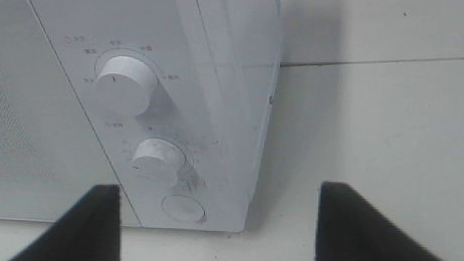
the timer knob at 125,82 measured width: 3 cm
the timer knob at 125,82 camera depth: 30 cm
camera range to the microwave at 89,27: 30 cm
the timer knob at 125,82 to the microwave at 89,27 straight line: 4 cm
